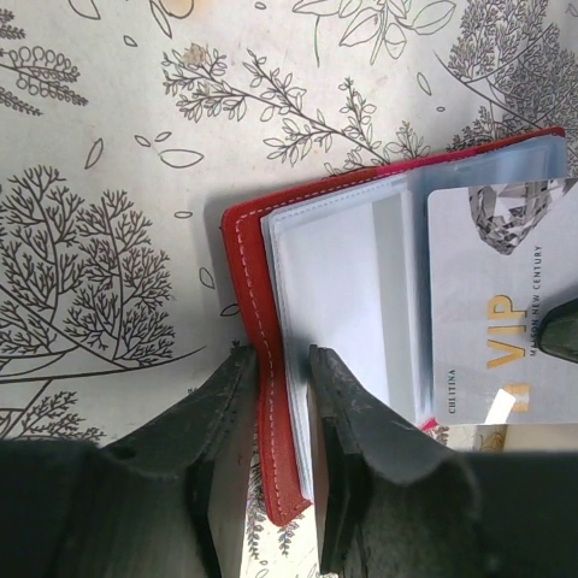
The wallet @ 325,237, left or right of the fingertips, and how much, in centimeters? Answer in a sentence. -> To line the gripper up with the wallet @ 325,237, it needs to move 1.2 cm to the right.
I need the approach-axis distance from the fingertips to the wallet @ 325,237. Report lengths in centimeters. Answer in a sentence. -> The axial distance from the jaws to the wallet @ 325,237 is 2.7 cm.
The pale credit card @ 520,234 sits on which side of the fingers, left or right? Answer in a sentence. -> Relative to the end effector, the pale credit card @ 520,234 falls on the right.
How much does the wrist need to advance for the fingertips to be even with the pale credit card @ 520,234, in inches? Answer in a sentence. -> In the pointing direction, the distance still to close between the jaws and the pale credit card @ 520,234 is 1.3 in.
